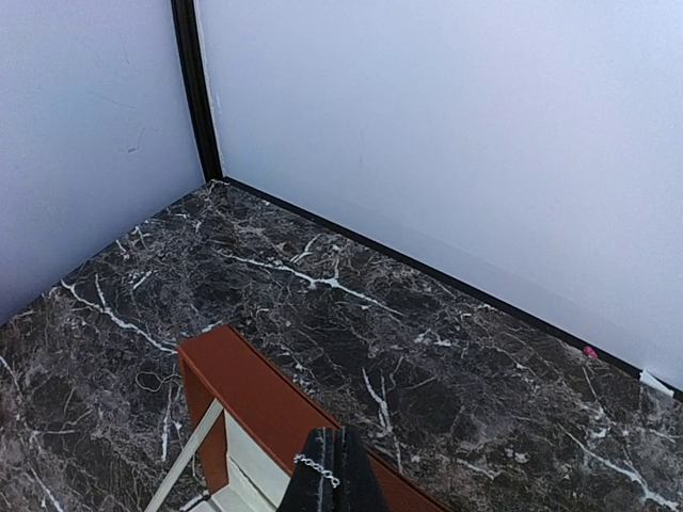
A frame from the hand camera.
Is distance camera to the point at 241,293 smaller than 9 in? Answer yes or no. No
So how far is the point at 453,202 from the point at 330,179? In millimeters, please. Roughly 195 mm
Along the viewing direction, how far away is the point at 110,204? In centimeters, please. Roughly 56.8 cm
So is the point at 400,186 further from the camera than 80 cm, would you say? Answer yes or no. No
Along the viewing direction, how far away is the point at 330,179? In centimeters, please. Roughly 54.5 cm
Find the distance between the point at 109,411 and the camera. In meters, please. Roughly 0.330 m
